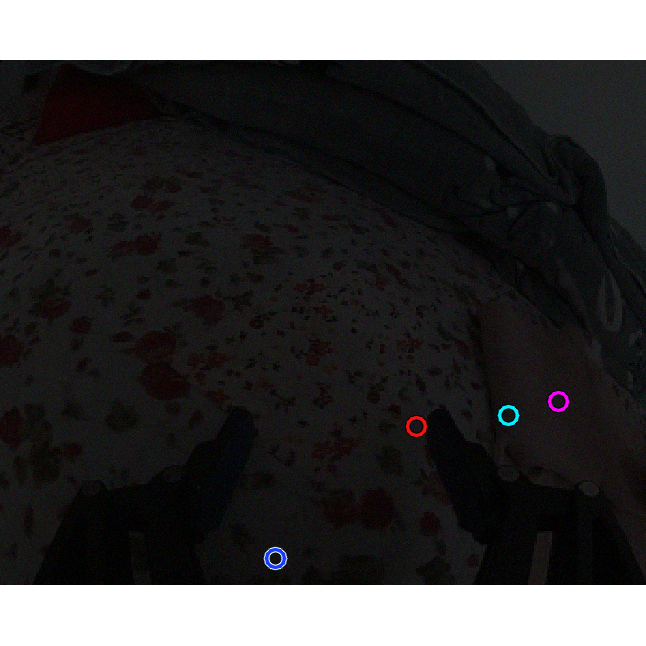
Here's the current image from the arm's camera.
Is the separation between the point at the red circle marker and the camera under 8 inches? yes
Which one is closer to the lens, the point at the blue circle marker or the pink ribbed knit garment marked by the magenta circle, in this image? point at the blue circle marker
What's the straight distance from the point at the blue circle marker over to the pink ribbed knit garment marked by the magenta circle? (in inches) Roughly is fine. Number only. 10
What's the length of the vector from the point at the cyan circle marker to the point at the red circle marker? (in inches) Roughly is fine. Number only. 3
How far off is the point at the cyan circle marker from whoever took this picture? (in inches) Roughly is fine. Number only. 7
